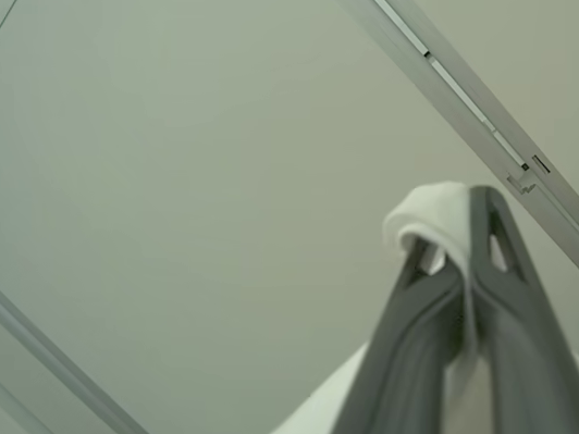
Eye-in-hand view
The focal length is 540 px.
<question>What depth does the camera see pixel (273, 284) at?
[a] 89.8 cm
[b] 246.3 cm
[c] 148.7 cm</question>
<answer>[a] 89.8 cm</answer>
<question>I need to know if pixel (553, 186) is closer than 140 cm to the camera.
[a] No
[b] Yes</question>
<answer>[b] Yes</answer>
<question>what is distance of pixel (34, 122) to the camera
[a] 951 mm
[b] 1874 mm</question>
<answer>[a] 951 mm</answer>
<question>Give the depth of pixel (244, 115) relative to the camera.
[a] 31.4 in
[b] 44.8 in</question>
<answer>[a] 31.4 in</answer>
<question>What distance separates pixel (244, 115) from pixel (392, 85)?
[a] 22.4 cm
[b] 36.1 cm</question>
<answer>[a] 22.4 cm</answer>
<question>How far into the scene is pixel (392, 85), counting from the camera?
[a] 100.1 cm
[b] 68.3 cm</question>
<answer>[b] 68.3 cm</answer>
